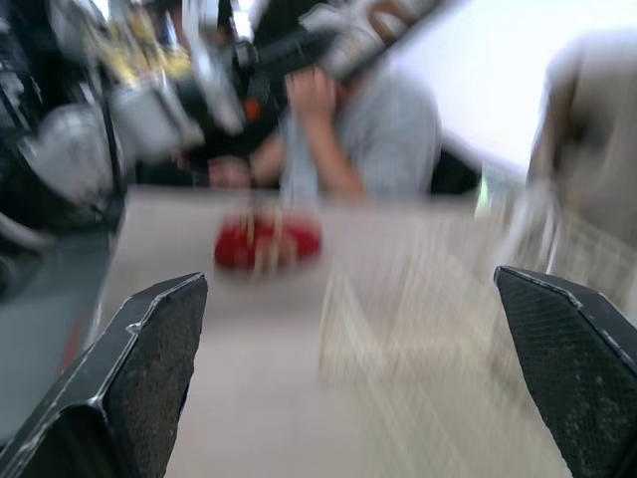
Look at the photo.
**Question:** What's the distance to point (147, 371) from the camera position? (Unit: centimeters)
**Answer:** 6.7 cm

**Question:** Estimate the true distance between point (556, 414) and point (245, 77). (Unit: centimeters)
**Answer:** 32.5 cm

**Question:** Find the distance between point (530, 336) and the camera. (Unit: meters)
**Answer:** 0.086 m

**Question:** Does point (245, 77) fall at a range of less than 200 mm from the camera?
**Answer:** no

